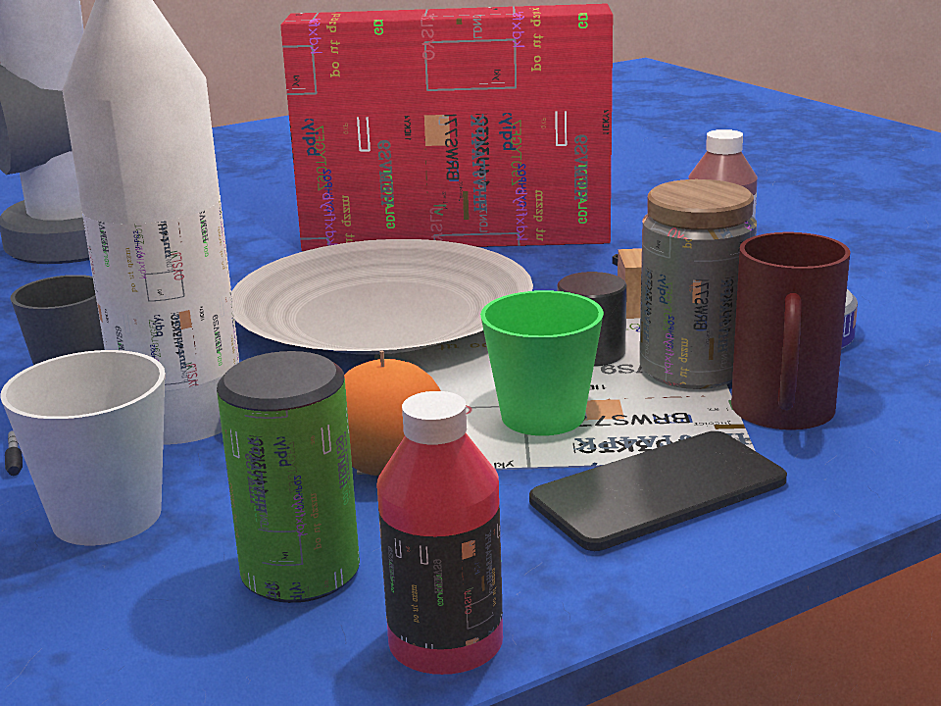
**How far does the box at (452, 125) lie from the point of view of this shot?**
Close to 115.4 cm.

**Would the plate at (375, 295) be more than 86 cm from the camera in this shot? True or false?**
true

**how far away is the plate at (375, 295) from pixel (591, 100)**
Roughly 26.3 cm in a straight line.

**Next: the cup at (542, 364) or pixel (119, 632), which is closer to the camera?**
Pixel (119, 632) is in front.

